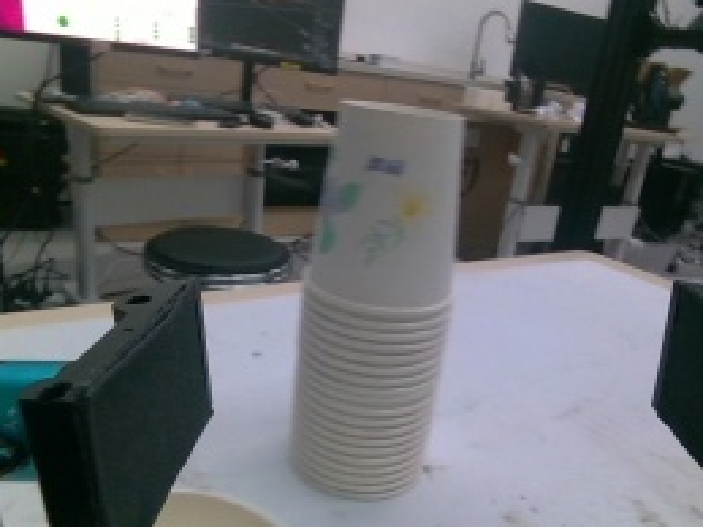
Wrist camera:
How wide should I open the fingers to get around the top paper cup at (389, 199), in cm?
roughly 5.9 cm

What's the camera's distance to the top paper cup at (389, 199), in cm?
roughly 23.5 cm

